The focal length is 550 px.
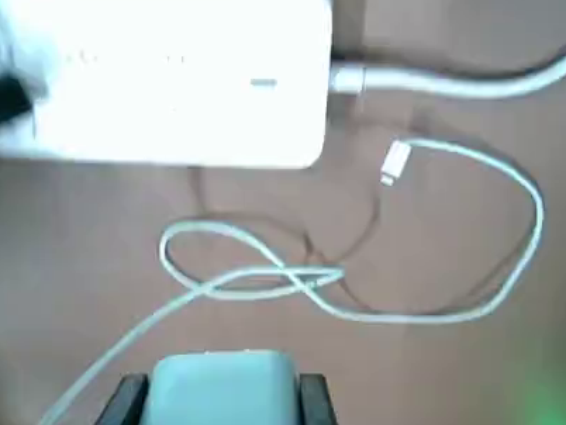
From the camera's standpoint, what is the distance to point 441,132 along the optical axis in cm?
29.4

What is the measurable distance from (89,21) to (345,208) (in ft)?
0.573

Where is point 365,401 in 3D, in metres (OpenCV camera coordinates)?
(0.067, 0.155, 0.451)

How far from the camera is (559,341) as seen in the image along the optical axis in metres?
0.393

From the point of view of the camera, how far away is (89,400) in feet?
1.552

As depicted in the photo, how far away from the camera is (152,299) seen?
386mm

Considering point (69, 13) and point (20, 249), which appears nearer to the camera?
point (69, 13)

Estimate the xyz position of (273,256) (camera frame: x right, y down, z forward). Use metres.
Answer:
(-0.006, 0.029, 0.354)

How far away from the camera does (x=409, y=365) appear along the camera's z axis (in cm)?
41.8

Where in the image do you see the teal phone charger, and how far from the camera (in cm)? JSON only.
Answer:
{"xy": [217, 421], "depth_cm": 12.7}

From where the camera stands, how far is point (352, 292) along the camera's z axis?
372 mm

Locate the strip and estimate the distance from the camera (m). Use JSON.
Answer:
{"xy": [134, 64], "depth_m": 0.246}

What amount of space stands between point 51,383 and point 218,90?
0.338 metres

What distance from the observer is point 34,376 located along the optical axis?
0.456m

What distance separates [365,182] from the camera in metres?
0.315

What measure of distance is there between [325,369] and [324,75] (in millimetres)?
259

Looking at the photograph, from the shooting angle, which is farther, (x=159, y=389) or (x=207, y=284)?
(x=207, y=284)

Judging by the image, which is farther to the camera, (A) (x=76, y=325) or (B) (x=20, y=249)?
(A) (x=76, y=325)

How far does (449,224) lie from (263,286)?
128 mm
